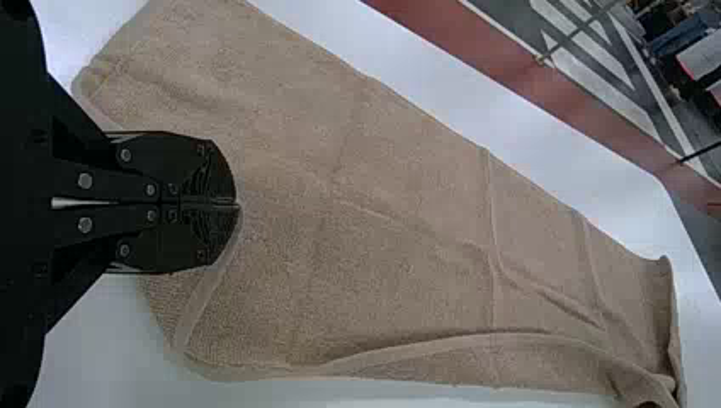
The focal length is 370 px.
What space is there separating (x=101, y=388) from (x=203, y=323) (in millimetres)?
56

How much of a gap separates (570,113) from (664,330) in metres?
3.12

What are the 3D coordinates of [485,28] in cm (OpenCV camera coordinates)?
(100.8, -141.1, 295.7)

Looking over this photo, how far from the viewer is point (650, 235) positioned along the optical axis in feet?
2.27

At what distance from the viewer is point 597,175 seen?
676mm

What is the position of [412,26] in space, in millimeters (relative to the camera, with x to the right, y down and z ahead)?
(323, -1102, 2292)

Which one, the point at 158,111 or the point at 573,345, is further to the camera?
the point at 573,345

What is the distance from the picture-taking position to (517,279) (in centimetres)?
41.0

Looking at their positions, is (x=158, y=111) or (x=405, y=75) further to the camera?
(x=405, y=75)

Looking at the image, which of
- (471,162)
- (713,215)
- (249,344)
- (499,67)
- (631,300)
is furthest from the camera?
(713,215)

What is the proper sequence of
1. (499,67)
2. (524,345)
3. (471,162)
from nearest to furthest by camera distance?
(524,345)
(471,162)
(499,67)

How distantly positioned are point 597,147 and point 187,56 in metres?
0.76

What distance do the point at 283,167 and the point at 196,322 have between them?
136 millimetres

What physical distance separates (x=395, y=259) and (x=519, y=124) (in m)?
0.39

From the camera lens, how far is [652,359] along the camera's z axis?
0.49 m

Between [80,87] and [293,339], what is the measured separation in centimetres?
22.1

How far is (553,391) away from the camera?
1.211 feet

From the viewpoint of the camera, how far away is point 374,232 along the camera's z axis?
32.8cm

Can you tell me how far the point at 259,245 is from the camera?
0.863 feet

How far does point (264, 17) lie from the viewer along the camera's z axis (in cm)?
37.3

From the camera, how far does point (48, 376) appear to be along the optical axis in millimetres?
178

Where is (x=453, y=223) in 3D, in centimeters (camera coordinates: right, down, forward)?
(9.8, 2.2, 39.2)

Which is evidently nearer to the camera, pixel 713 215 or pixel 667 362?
pixel 667 362
